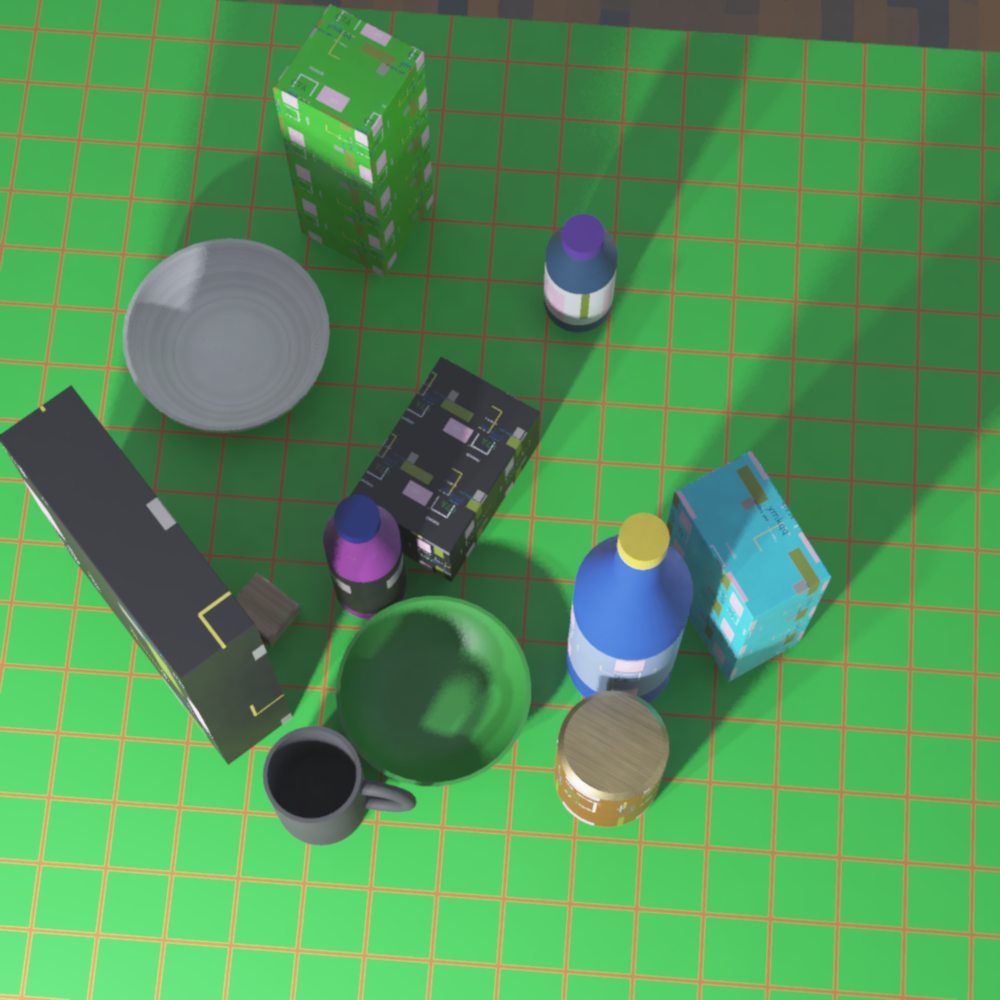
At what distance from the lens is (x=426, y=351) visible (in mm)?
1742

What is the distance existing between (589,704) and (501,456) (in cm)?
20.0

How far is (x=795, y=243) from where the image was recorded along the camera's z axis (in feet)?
5.803

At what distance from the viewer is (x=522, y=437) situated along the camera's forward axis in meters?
1.645

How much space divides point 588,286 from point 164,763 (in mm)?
454

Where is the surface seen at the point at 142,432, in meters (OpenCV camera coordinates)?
(-0.265, -0.050, 1.723)

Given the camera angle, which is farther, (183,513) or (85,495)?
(183,513)

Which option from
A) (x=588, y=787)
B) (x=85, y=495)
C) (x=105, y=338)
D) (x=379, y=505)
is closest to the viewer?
(x=85, y=495)

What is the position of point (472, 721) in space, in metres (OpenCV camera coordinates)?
(-0.020, 0.157, 1.651)

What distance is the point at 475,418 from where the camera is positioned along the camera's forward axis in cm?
165.0

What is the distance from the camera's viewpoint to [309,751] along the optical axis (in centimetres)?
162.3

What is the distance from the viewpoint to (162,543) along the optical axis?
56.08 inches

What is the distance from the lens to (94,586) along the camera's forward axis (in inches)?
65.92

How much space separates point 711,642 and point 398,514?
0.786ft

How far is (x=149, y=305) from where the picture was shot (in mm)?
1728

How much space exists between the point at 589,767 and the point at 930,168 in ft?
1.867

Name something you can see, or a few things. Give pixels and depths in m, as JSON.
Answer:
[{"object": "bottle", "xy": [364, 557], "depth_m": 1.555}, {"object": "box", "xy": [745, 565], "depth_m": 1.509}]

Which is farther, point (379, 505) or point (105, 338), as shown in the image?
point (105, 338)
